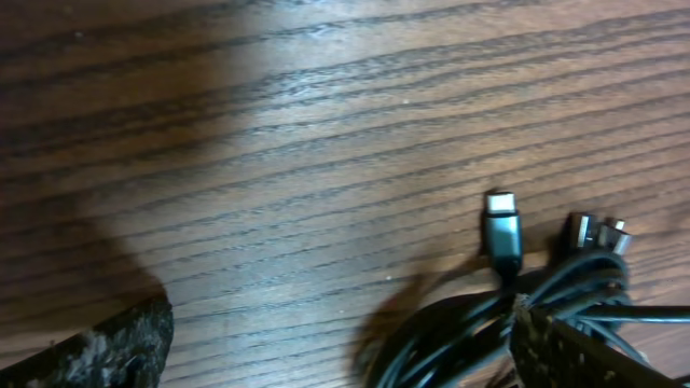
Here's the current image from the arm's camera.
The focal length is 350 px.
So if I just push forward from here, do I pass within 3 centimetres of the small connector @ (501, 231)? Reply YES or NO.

NO.

